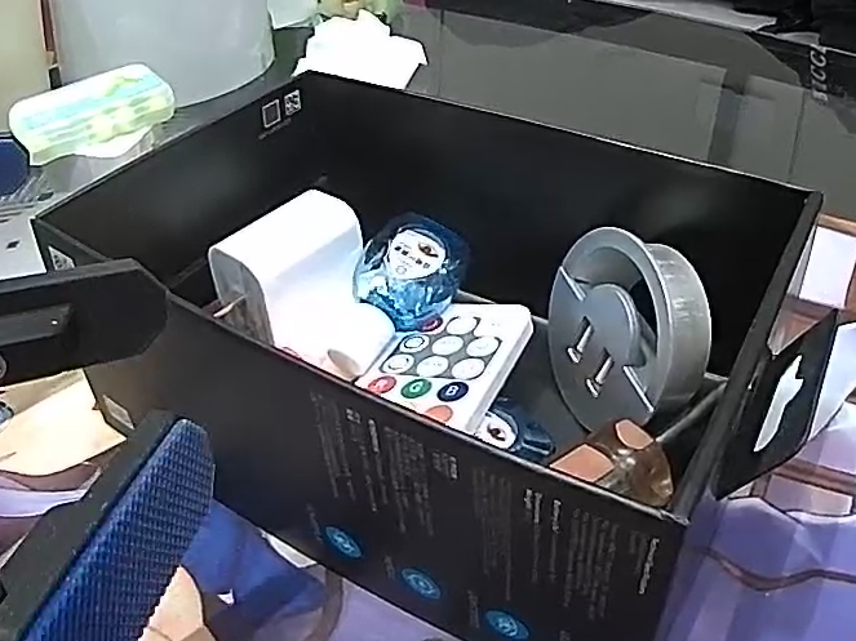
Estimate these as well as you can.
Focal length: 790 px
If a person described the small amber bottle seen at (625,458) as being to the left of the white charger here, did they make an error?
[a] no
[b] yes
[b] yes
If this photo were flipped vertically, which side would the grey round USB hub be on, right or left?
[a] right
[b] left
[a] right
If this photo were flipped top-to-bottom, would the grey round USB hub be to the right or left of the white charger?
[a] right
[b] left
[a] right
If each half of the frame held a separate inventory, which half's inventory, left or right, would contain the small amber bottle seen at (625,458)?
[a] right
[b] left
[a] right
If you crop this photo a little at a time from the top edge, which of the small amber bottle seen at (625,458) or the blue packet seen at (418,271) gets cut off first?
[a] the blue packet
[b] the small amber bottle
[a] the blue packet
